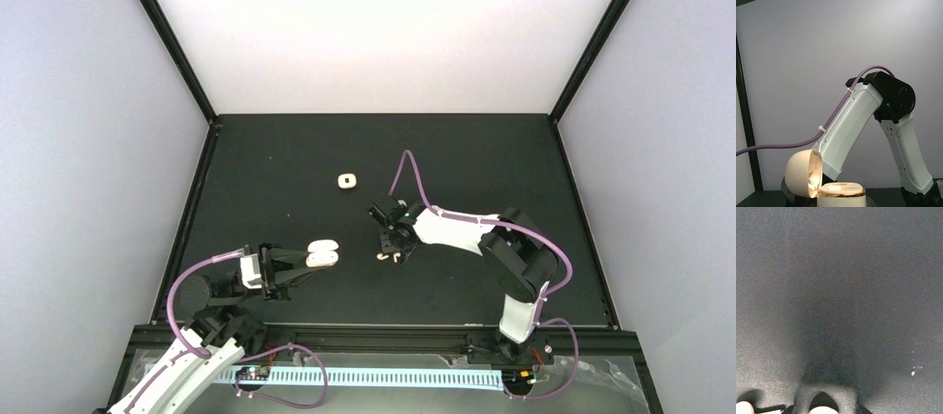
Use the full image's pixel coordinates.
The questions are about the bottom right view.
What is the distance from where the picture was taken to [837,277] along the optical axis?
0.100m

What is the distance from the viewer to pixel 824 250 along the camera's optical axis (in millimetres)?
98

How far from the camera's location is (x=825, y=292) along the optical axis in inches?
3.96

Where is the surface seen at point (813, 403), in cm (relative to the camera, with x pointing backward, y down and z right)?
(-10.9, 5.5, -1.6)

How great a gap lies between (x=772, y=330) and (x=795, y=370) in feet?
0.087

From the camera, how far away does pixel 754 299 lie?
9.9cm

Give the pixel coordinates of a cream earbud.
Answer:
(823, 411)

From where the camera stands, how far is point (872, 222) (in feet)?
0.318

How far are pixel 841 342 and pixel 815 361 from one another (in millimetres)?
19

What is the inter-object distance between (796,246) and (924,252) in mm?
66

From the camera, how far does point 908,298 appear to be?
103 mm

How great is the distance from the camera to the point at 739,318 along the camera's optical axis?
0.100 metres

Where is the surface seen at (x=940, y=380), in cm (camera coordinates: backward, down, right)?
(-11.1, 3.9, 5.7)

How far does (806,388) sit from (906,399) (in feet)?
0.193

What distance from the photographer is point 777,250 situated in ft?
0.316
